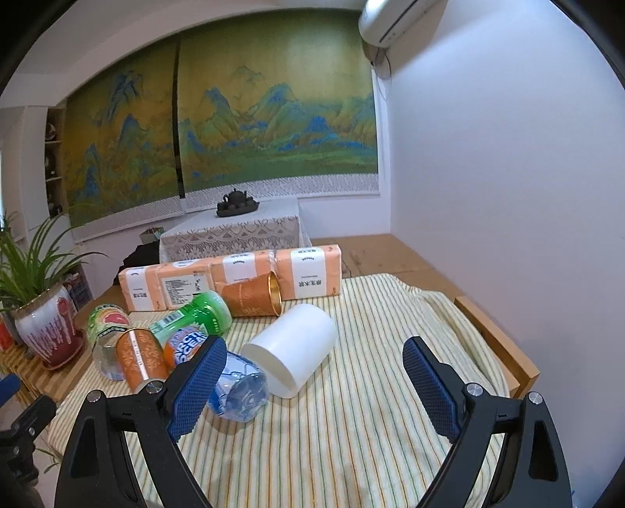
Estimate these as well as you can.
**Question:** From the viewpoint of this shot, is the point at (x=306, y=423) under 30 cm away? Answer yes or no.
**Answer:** yes

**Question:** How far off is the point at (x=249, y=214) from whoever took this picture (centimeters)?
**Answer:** 119.1 cm

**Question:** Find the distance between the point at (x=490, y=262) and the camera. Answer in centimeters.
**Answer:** 77.9 cm

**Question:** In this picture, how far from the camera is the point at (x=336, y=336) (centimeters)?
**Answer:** 28.2 cm

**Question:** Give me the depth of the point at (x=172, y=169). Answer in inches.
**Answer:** 57.8 in

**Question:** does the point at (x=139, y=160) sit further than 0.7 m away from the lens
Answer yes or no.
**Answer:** yes

